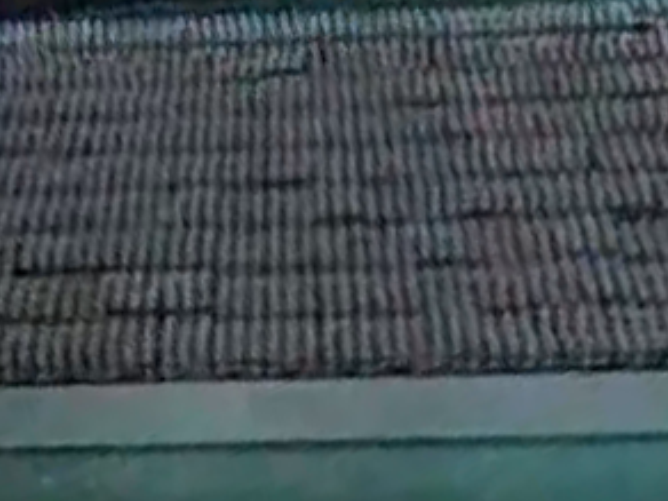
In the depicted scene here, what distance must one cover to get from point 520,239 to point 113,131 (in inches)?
6.33

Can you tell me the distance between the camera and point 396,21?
68.5cm

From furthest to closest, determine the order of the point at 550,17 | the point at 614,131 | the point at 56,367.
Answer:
the point at 550,17, the point at 614,131, the point at 56,367

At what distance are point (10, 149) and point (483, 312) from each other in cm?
19.0

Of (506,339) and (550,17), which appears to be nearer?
(506,339)

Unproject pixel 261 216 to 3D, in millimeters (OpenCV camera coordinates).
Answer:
(-25, -12, 579)

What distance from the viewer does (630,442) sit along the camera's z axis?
0.522m

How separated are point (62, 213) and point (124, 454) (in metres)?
0.093

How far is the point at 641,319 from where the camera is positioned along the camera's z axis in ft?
1.737

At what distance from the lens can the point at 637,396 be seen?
0.520 meters

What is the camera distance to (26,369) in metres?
0.513

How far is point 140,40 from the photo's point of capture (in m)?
0.670

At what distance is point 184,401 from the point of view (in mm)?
516

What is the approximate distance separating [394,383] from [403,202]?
87mm

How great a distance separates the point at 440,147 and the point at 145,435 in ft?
0.535

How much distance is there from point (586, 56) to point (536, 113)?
50mm

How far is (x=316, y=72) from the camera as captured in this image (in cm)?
65.4

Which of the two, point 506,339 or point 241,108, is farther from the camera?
point 241,108

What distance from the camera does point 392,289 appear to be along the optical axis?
0.542 meters

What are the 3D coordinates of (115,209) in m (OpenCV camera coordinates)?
(-0.076, -0.014, 0.576)

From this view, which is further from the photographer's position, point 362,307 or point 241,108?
point 241,108

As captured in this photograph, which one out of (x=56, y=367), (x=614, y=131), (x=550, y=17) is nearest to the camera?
(x=56, y=367)

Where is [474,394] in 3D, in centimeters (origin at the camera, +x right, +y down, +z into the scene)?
(4.2, 4.3, 51.7)
